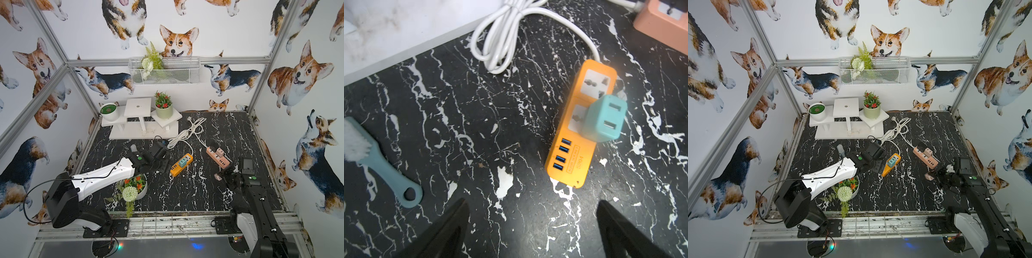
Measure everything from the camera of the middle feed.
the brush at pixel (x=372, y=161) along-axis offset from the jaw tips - 9.5cm
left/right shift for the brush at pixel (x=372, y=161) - 22.4cm to the left
